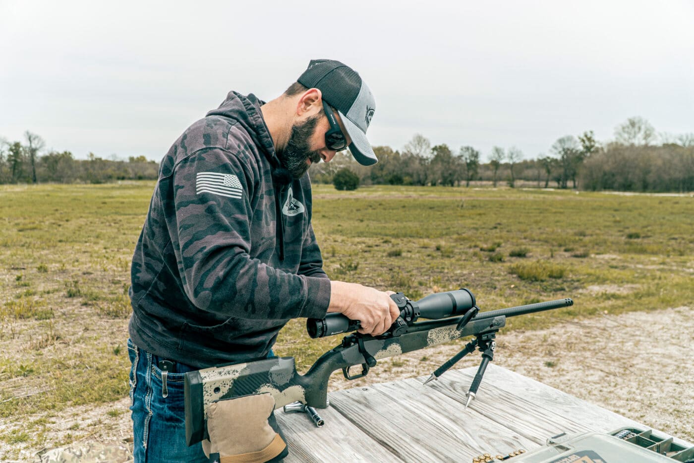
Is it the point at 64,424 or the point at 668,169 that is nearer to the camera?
the point at 64,424

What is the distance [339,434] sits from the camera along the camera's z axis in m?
2.46

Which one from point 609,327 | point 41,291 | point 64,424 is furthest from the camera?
point 41,291

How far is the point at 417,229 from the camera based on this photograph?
2209 centimetres

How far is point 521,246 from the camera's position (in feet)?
57.7

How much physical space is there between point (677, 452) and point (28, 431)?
4854mm

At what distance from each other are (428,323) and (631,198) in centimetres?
5797

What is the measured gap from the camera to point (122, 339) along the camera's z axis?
7.34 m

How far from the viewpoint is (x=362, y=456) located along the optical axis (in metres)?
2.29

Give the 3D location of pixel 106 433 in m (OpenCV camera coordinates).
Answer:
(-2.07, 1.74, 4.59)

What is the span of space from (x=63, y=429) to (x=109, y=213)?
25.6m

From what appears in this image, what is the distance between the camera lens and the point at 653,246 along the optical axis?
18.3 m

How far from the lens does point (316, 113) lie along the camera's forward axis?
2381 mm

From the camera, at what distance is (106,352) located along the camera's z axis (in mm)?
6742

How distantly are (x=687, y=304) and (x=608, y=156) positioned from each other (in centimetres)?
7437

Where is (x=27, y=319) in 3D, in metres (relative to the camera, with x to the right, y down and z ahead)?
(-4.96, 1.36, 8.24)

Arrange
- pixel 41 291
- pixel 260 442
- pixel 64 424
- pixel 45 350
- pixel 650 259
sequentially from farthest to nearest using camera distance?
1. pixel 650 259
2. pixel 41 291
3. pixel 45 350
4. pixel 64 424
5. pixel 260 442

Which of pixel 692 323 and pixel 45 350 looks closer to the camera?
pixel 45 350

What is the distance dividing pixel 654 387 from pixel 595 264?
933 cm

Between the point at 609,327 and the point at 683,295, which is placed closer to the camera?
the point at 609,327

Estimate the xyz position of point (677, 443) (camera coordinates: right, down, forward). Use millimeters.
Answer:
(1352, 867, 2170)

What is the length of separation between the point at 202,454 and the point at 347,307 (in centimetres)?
89

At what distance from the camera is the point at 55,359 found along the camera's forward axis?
6.50 meters
